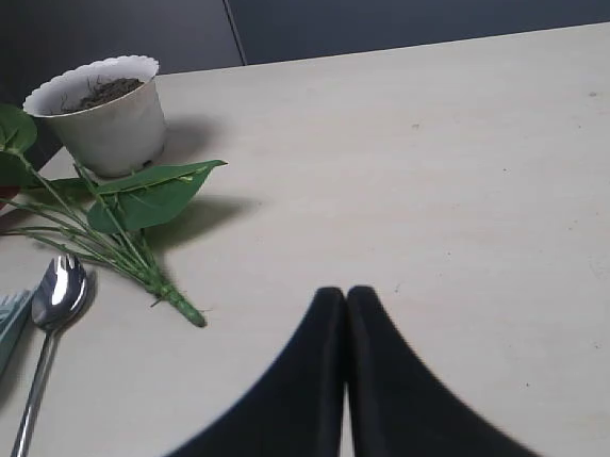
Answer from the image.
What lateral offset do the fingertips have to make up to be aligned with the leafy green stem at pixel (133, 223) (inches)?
6.2 inches left, more or less.
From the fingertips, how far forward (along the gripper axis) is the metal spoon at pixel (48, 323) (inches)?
8.1 inches in the pointing direction.
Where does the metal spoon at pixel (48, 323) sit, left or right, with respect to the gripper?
Going by the photo, left.
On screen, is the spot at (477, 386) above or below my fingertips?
In the photo, the spot at (477, 386) is below the fingertips.
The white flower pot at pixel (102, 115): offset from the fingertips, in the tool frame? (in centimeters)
It's 21.2 centimeters left, 3.3 centimeters down and 36.2 centimeters forward.
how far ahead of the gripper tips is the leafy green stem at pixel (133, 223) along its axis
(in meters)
0.266 meters forward.
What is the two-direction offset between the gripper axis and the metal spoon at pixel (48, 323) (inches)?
Aligning the claw with the metal spoon at pixel (48, 323) in the tool frame takes 7.9 inches left and 5.6 inches down.
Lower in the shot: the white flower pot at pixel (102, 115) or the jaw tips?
The jaw tips are lower in the shot.
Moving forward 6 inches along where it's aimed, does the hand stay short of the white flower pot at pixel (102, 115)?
yes
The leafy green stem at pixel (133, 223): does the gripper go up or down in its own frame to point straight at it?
Move down.
